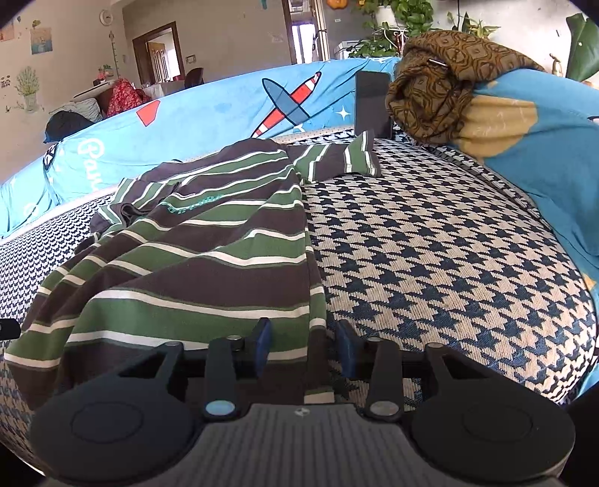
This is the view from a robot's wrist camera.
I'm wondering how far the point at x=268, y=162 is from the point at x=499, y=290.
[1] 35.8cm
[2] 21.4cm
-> 1
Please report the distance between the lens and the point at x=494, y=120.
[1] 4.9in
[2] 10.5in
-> 2
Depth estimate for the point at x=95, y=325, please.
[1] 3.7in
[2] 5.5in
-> 2
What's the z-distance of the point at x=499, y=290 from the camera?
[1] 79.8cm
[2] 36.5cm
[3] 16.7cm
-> 3
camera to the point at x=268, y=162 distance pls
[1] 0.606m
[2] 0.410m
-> 2
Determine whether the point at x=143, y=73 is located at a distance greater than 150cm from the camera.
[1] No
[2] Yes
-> 2
